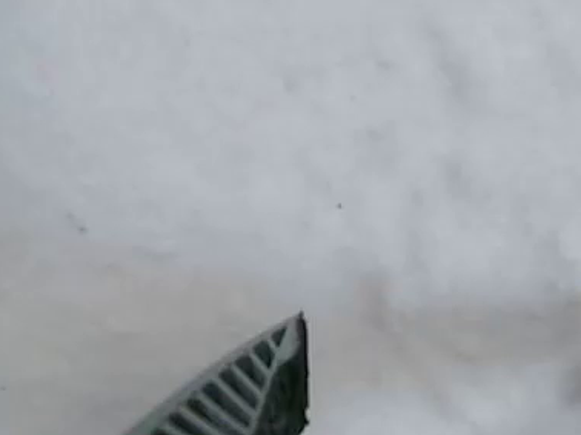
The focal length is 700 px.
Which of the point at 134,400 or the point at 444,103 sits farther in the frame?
the point at 134,400

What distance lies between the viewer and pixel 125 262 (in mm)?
128

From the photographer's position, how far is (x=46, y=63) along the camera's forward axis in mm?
117

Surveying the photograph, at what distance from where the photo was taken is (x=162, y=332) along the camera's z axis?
13.2 cm

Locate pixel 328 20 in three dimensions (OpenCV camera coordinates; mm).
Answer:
(6, -31, 111)

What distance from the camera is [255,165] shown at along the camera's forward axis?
0.120 meters

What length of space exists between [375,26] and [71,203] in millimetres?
60

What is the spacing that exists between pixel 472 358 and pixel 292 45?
0.065 meters

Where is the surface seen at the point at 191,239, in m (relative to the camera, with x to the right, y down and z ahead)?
(-0.018, 0.004, 0.125)

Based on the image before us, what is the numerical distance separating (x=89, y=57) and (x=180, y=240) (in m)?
0.034

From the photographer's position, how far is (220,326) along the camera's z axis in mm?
130

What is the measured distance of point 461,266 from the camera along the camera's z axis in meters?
0.122

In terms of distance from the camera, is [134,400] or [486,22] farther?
[134,400]

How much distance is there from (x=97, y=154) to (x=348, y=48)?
0.152 feet

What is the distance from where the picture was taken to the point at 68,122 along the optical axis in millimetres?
120

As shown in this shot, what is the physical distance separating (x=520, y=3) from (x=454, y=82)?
0.051ft

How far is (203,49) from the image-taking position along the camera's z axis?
114mm

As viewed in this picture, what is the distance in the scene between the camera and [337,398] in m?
0.133

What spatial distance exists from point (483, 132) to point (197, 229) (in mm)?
52

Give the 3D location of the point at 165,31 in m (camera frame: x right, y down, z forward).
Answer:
(-0.020, -0.030, 0.114)
